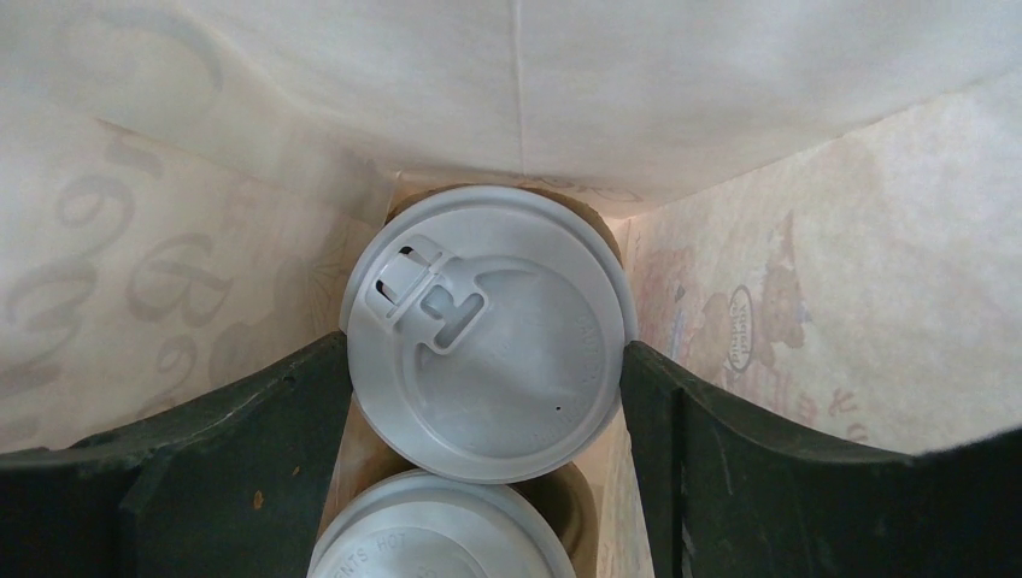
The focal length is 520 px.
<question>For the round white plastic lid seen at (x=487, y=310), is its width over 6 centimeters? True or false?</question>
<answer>true</answer>
